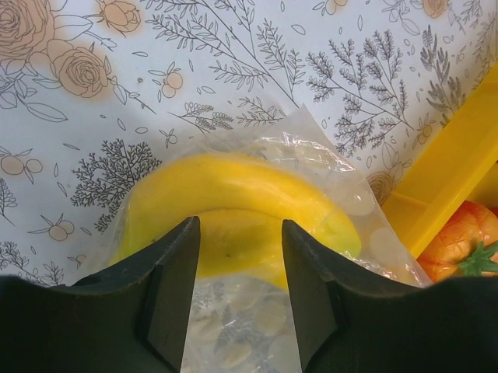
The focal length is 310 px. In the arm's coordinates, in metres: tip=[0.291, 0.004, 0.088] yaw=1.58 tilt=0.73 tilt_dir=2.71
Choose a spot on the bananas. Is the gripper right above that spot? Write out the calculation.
Bananas: pixel (233, 194)
Spot straight below the gripper: (229, 216)
Gap right in the picture ~ 0.004 m
Gap up in the picture ~ 0.010 m
Picture right, in the arm's axes = (cos(yaw), sin(yaw)) = (cos(1.58), sin(1.58)) = (-0.009, 1.000)
Picture up, in the arm's axes = (-sin(yaw), cos(yaw)) = (-1.000, -0.009)
Move = gap right * picture right + gap up * picture up = 0.004 * (-0.009, 1.000) + 0.010 * (-1.000, -0.009) = (-0.010, 0.004) m
Target = tip + move = (0.291, 0.004) + (-0.010, 0.004) = (0.281, 0.008) m
Distance to move = sqrt((-0.010)**2 + 0.004**2) = 0.011 m
Lined up (within 0.02 m)? 0.011 < 0.02, so yes
